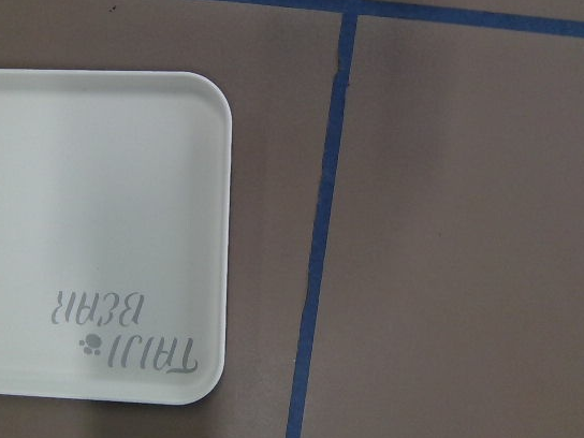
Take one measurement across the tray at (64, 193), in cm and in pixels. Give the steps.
True size ≈ 22.4 cm
Edge pixels: (61, 396), (66, 71)
Size in the image = sqrt((66 - 61)^2 + (396 - 71)^2) = 325 px
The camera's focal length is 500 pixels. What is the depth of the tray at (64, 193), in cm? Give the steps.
Distance = focal length * true size / size in the image = 500 * 22.4 / 325 = 34.5 cm
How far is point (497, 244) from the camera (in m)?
0.330
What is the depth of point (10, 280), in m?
0.350
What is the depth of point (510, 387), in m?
0.335
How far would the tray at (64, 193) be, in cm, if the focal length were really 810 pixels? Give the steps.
Distance = focal length * true size / size in the image = 810 * 22.4 / 325 = 55.8 cm
